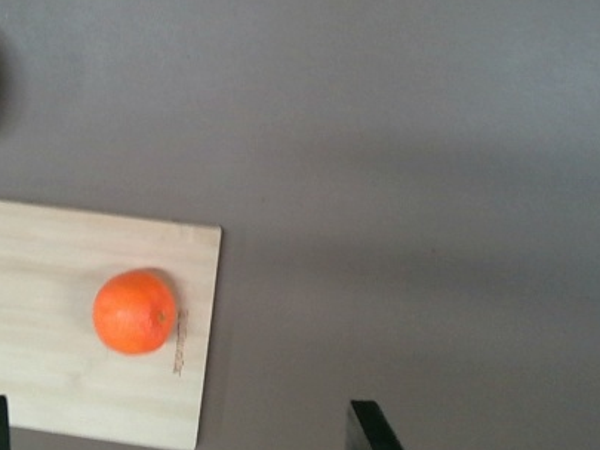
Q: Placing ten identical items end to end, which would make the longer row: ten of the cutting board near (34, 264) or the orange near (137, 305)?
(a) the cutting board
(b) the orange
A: a
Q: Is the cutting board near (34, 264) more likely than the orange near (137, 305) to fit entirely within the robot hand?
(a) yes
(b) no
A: b
